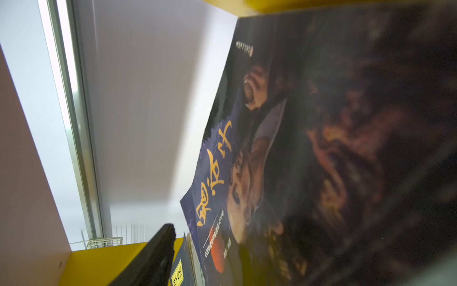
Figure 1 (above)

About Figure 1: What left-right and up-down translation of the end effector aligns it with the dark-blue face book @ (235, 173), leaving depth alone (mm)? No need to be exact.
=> 9 millimetres to the right / 10 millimetres up.
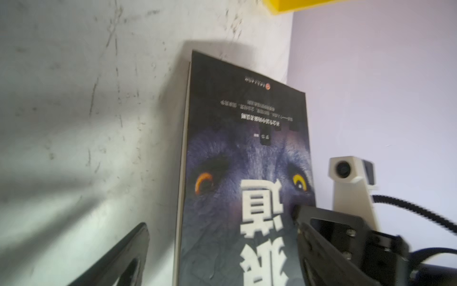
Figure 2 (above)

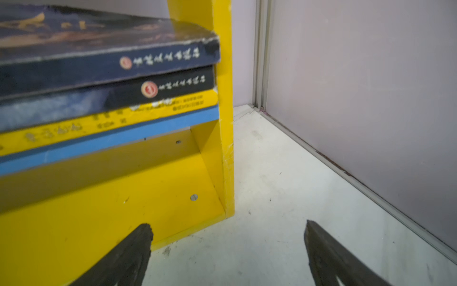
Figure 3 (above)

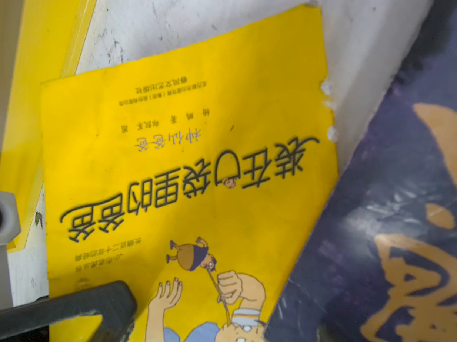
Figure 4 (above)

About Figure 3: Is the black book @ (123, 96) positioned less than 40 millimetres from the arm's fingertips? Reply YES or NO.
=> NO.
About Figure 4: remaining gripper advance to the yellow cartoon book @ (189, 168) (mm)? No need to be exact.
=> About 48 millimetres.
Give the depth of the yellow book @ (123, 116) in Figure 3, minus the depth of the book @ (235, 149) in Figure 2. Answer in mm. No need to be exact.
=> -51 millimetres.
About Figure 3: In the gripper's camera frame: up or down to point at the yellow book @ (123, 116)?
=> Up.
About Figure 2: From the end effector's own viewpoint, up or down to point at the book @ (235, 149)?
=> Up.
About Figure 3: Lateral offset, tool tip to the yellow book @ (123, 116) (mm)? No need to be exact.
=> 57 millimetres to the left.
